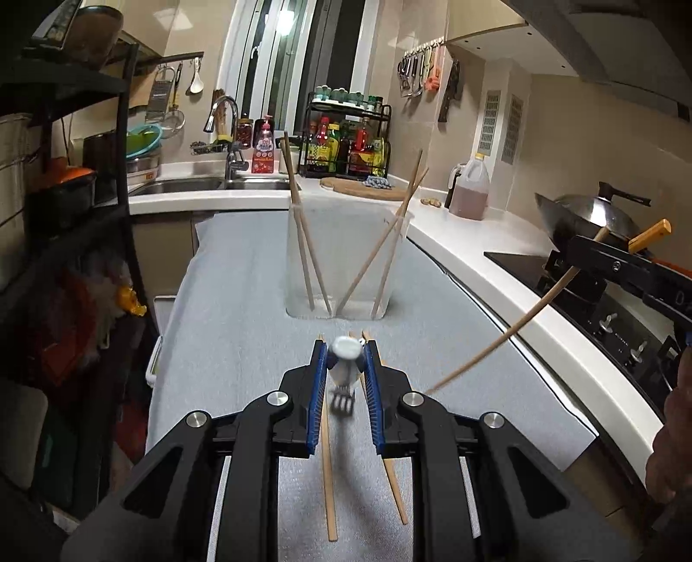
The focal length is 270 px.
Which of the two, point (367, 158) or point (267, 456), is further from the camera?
point (367, 158)

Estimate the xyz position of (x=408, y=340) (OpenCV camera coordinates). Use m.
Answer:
(0.083, 0.080, 0.345)

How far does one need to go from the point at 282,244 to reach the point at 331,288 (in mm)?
258

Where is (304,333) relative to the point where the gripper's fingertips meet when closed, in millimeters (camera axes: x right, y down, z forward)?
(-53, 32, 200)

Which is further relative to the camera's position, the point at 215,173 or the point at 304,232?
the point at 215,173

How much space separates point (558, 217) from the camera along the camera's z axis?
40.5 cm

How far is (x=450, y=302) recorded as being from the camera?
439 mm

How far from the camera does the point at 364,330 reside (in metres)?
0.352

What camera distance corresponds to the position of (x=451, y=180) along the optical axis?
903mm

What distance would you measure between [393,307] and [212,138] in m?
1.026

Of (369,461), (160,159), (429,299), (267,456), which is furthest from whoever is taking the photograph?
(160,159)

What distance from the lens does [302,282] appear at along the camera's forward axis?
339 millimetres

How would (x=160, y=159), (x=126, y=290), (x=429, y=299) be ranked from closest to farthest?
(x=429, y=299), (x=126, y=290), (x=160, y=159)

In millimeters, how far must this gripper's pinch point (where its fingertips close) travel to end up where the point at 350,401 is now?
142

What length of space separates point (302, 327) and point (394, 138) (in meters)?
1.121

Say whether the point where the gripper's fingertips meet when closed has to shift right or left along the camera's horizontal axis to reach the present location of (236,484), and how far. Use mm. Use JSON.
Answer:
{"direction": "left", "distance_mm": 25}

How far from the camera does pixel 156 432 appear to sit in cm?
16.7

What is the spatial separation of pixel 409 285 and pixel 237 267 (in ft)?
1.028

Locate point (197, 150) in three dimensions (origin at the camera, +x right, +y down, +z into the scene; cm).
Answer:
(-63.1, -55.6, 90.5)

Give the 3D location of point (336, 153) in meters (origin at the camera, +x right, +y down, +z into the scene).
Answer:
(-0.044, -0.594, 1.135)

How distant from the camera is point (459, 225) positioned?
0.748 m

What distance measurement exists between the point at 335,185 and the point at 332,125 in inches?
16.14

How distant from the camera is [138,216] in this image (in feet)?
2.020

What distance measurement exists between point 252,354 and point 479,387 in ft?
0.904

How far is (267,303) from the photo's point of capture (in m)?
0.372

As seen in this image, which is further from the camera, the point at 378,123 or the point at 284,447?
the point at 378,123

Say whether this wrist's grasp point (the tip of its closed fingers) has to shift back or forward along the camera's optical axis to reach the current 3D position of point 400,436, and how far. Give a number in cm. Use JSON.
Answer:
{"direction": "back", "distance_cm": 6.5}
